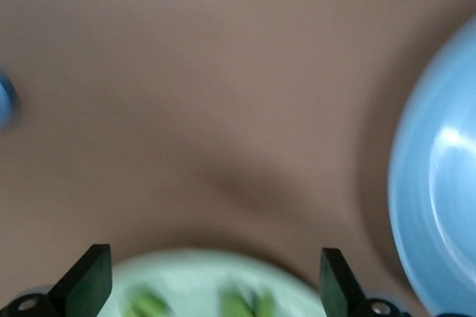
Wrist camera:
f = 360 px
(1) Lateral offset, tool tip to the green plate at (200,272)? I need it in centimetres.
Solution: Probably 1 cm to the left.
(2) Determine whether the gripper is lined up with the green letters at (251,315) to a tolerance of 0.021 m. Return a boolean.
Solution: False
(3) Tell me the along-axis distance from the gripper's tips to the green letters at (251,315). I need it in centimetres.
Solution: Approx. 3 cm.
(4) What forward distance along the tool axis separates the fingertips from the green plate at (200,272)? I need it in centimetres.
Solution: I'd say 3 cm.
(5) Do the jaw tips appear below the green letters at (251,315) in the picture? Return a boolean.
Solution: False.
